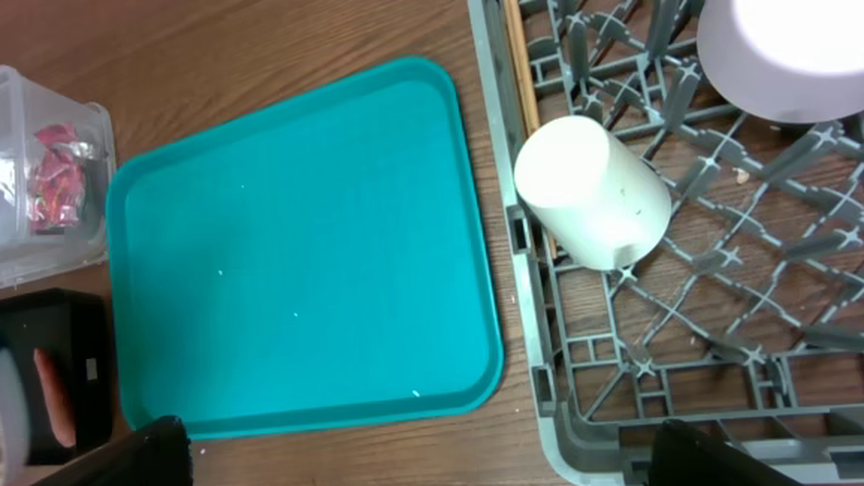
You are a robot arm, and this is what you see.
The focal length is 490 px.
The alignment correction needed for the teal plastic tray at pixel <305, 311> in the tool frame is 4.2 inches to the left and 6.0 inches down.
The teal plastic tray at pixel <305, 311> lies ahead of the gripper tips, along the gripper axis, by 12.6 inches.
